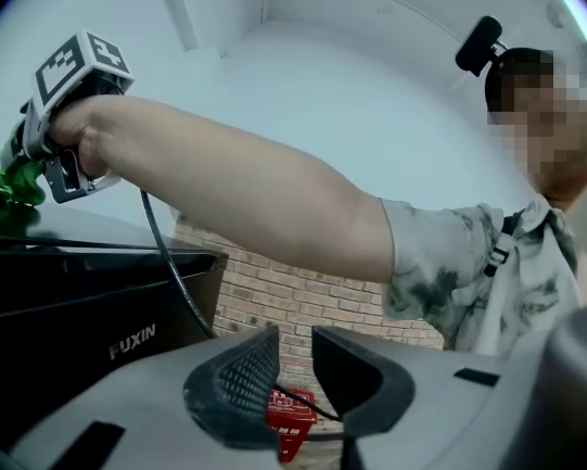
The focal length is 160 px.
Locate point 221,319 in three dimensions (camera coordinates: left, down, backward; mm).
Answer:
(359, 418, -720)

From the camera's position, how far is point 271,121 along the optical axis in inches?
26.82

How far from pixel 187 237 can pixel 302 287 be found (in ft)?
2.076

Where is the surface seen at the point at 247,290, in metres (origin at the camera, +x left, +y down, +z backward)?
(0.221, 0.266, -0.750)

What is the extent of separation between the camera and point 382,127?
2.419ft

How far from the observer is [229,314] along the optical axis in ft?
2.385

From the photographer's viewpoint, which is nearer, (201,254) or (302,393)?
(201,254)

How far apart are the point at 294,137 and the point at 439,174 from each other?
87.7cm

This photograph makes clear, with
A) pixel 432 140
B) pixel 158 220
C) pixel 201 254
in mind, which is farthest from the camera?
pixel 432 140

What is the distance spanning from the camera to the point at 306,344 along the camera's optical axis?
0.738m

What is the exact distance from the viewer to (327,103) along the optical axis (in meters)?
0.720

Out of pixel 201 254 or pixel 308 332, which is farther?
pixel 308 332

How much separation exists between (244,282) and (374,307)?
0.702m

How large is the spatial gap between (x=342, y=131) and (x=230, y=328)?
43.83 inches

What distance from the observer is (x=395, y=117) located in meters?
0.757

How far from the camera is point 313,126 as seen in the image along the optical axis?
2.286 ft

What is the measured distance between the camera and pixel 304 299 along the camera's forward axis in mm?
767

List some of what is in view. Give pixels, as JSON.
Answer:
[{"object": "red box", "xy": [289, 421]}, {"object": "black cable", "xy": [180, 283]}]
